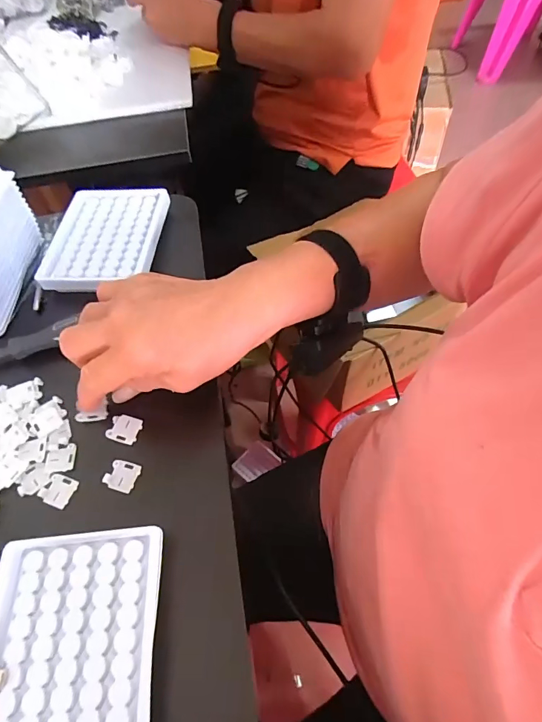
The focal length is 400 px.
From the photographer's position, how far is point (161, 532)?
0.243m

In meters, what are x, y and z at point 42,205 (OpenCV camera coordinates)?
(-0.276, -0.186, 0.504)

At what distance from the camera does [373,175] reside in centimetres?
76.7

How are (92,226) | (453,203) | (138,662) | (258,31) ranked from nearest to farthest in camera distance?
(138,662)
(453,203)
(92,226)
(258,31)

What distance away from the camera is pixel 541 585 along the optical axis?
16.0 centimetres

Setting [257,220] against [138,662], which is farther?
[257,220]

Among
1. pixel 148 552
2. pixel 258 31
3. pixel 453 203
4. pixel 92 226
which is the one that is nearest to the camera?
pixel 148 552

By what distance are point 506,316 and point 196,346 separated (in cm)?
17.4

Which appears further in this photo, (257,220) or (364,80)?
(257,220)

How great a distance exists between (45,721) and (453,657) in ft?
0.696

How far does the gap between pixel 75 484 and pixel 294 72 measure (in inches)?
24.77

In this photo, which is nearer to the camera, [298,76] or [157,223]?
[157,223]

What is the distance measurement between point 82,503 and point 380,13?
2.228ft

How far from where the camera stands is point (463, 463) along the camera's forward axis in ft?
0.647

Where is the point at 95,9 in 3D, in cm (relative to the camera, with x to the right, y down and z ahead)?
(-29.9, -59.2, 73.2)

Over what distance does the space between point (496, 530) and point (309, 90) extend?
697 millimetres

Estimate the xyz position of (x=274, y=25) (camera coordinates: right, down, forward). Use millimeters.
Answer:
(4, -444, 573)

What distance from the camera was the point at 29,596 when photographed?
22.9cm

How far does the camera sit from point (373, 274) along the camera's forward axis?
32.5 cm

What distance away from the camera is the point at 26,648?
214mm

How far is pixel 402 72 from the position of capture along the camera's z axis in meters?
0.693

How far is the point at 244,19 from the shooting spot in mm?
592

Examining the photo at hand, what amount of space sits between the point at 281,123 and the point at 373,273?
21.01 inches
